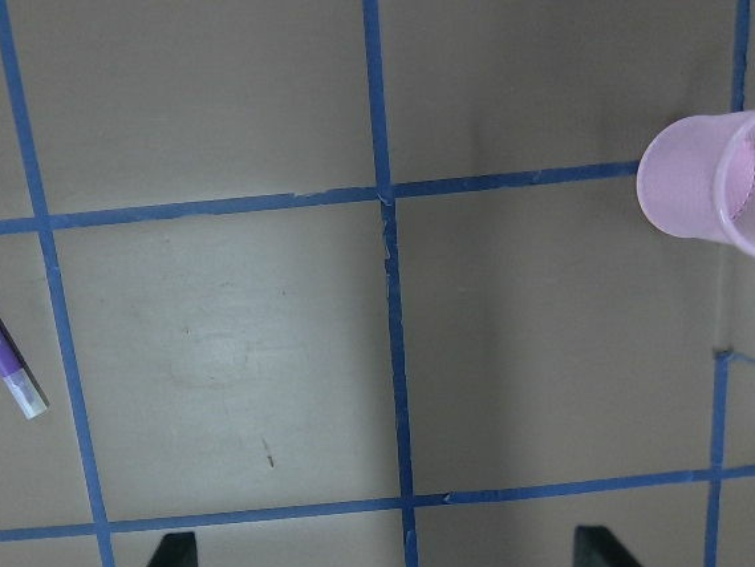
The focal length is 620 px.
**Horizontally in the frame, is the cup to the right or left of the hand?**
right

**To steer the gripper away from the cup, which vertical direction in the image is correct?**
down

